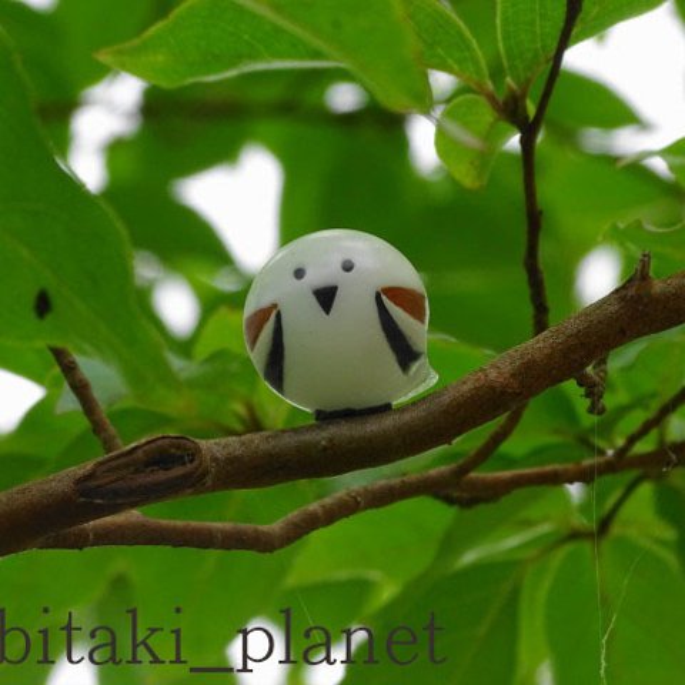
- need distance the white bird figurine located at <338, 324> to the thin twig located at <87, 400>
- The vector from the white bird figurine located at <338, 324> to the thin twig located at <87, 400> has a length of 40 millimetres.
- Need depth of the white bird figurine from the camera.
- The camera sees the white bird figurine at a depth of 258 millimetres.
- I'd like to know the distance between the surface at <531, 530> and the surface at <261, 24>.
- Measured point to point, the surface at <531, 530> and the surface at <261, 24> are 120 millimetres apart.
